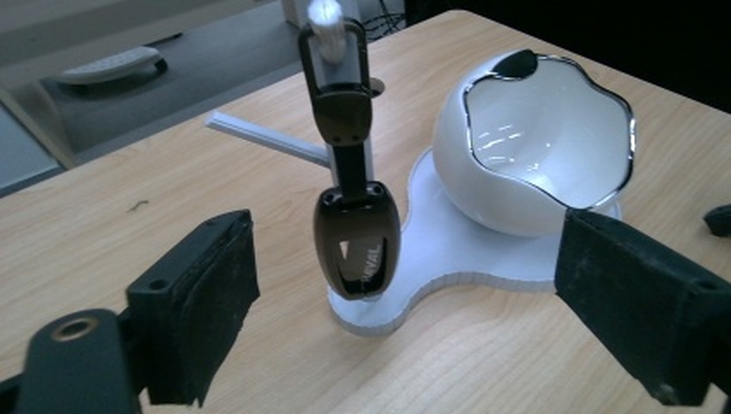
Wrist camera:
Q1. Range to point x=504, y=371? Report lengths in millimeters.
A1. Around 233 mm

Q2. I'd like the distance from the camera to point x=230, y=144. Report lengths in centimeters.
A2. Around 39.4 cm

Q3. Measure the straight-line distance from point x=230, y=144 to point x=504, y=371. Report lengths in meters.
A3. Around 0.328 m

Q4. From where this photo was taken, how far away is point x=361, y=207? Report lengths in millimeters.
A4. Around 161 mm

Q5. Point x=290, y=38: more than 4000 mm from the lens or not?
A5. No

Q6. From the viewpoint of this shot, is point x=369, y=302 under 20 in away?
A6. Yes

